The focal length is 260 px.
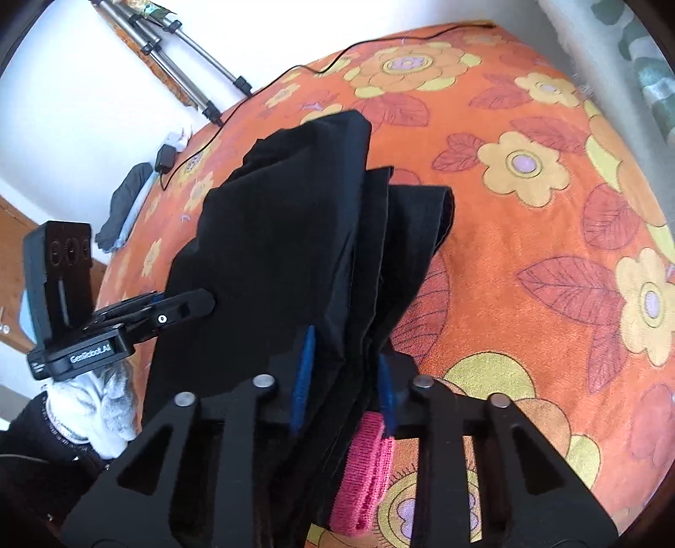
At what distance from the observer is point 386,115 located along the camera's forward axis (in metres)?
0.21

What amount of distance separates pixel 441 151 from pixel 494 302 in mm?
112

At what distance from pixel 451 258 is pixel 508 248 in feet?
0.11

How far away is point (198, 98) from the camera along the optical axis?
380mm

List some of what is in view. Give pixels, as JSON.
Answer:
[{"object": "stacked layers", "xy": [295, 236]}, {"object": "pink waistband strip", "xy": [367, 468]}]

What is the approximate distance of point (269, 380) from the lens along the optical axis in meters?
0.08

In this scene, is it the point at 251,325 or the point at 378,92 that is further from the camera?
the point at 378,92

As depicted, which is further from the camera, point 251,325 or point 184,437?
point 251,325

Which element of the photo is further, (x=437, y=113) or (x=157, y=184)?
(x=157, y=184)

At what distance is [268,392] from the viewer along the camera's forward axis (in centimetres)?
7.1

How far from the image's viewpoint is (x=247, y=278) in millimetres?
151

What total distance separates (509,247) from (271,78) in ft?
1.72

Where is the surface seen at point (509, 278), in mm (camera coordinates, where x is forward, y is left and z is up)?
(113, -88, -6)

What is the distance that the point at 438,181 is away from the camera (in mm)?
154

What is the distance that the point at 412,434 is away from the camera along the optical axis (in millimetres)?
64

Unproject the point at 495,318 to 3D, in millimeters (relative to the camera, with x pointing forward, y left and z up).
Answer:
(109, -77, -26)

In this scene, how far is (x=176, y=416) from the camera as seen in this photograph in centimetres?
5.6

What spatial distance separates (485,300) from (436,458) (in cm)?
9.0
